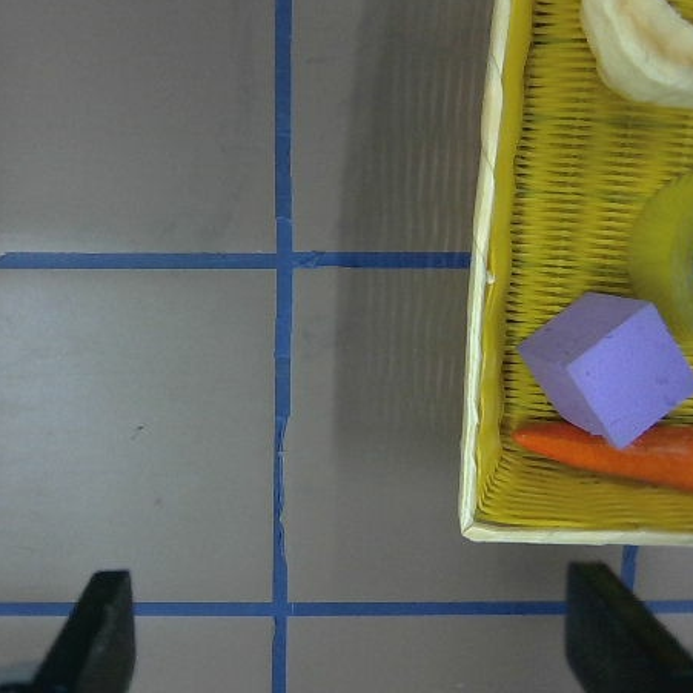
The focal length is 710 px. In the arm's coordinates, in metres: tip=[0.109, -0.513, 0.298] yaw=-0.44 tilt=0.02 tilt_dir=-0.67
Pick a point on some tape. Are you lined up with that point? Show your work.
Tape: pixel (669, 235)
Where the gripper would land: (307, 366)
Error right in the picture ≈ 0.202 m
Error up in the picture ≈ 0.078 m
Picture right, in the arm's axes = (cos(yaw), sin(yaw)) = (cos(-0.44), sin(-0.44)) = (0.905, -0.426)
Picture up, in the arm's axes = (-sin(yaw), cos(yaw)) = (0.426, 0.905)
Move = error right × picture right + error up × picture up = 0.202 × (0.905, -0.426) + 0.078 × (0.426, 0.905) = (0.216, -0.015) m
Target = tip + move = (0.109, -0.513) + (0.216, -0.015) = (0.325, -0.528) m
Length of the move = √(0.216² + (-0.015)²) = 0.217 m
Lined up (within 0.02 m)? 0.217 ≥ 0.02, so no
